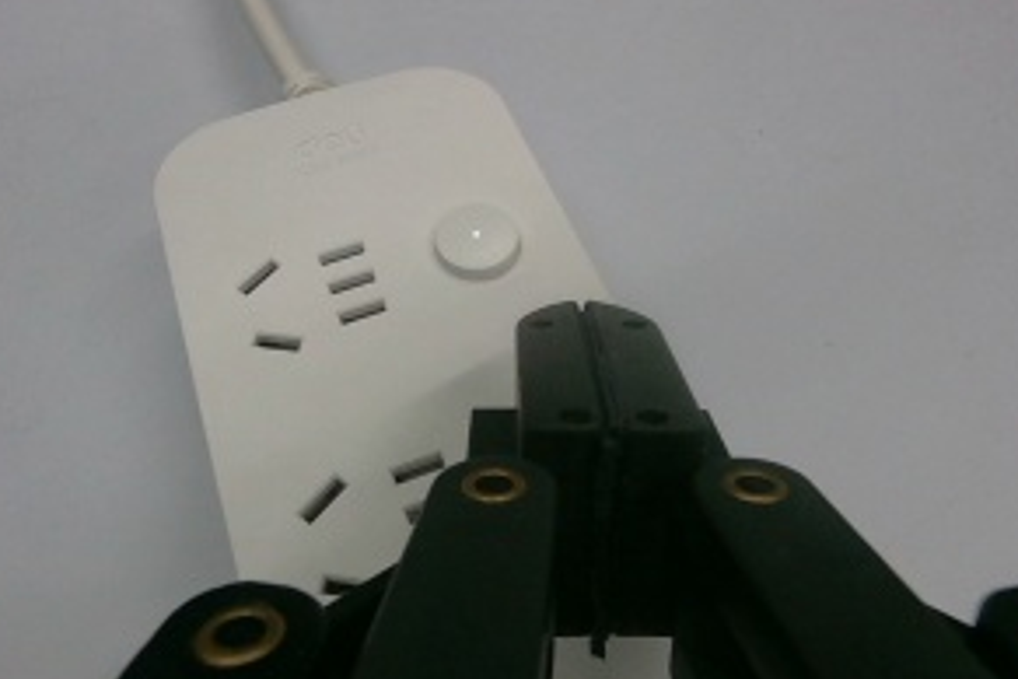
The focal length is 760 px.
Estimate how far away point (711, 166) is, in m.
0.189
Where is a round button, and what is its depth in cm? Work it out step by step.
Pixel: (477, 236)
Endpoints: (435, 241), (519, 241)
Apparent span = 519 - 435 = 84 px
Physical span: about 1.4 cm
Depth = focal length * physical span / apparent span = 760 * 1.4 / 84 = 12.7 cm
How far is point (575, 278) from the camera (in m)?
0.127
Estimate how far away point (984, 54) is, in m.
0.209
